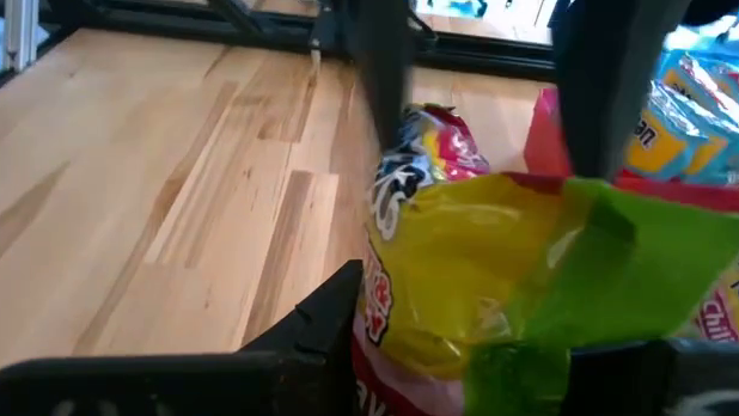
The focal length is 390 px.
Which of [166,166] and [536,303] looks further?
[166,166]

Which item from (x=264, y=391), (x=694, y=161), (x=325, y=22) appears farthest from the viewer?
(x=325, y=22)

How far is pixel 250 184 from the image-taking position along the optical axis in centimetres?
34.7

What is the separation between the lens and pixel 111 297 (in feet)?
0.874

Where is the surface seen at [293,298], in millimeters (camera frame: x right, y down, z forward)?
(-54, 64, 276)

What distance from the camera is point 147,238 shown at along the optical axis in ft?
0.984

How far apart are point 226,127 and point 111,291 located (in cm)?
19.2

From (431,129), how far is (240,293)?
0.224m

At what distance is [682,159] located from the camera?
0.273m

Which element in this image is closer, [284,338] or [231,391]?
[231,391]

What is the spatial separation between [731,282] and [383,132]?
0.798 feet

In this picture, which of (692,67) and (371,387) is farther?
(692,67)

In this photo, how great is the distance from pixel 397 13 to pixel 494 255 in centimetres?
6.2

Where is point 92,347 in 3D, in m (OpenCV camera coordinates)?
(-0.172, 0.087, 0.243)

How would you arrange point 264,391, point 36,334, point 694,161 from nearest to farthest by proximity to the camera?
point 264,391 < point 36,334 < point 694,161

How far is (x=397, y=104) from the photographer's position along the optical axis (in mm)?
89

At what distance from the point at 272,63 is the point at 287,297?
33.0cm

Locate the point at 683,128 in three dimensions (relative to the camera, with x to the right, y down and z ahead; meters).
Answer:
(0.224, -0.057, 0.266)

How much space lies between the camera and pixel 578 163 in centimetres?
9.6

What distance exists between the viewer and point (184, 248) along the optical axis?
0.297 metres

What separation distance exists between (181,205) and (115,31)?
0.337 metres

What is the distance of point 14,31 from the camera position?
0.430 m

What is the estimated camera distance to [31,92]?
40.7 cm
